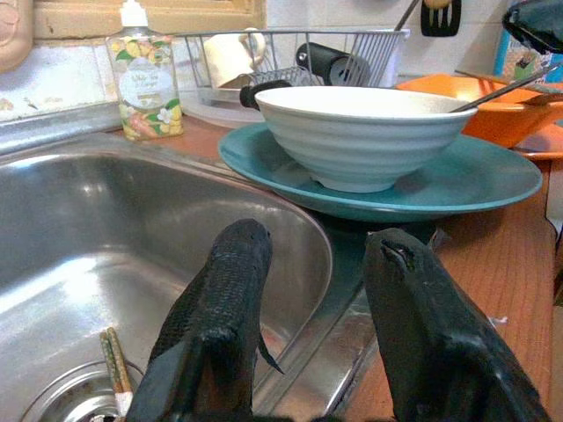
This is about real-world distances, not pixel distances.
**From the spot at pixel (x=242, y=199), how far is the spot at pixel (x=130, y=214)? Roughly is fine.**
0.18 m

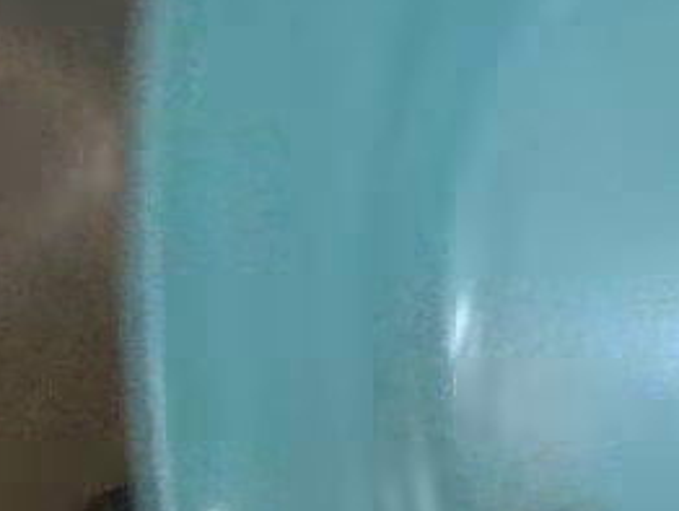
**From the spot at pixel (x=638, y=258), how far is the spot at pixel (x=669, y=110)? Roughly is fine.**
0.02 m

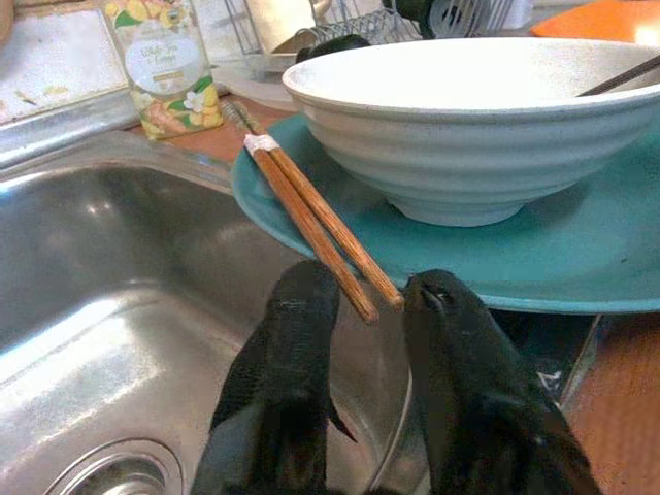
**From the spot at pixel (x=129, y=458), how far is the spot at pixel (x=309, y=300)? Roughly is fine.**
0.31 m

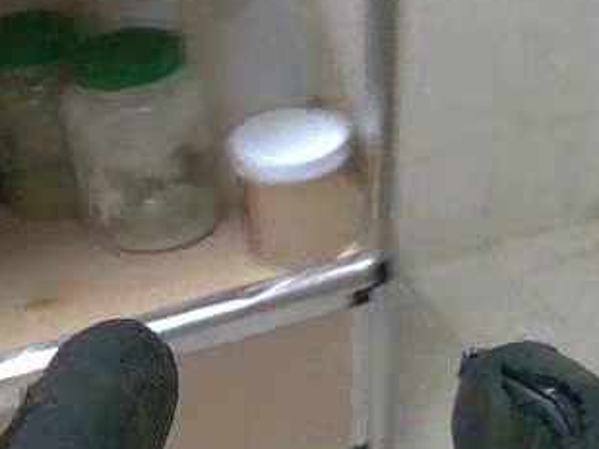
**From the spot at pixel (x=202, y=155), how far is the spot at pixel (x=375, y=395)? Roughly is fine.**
0.35 m

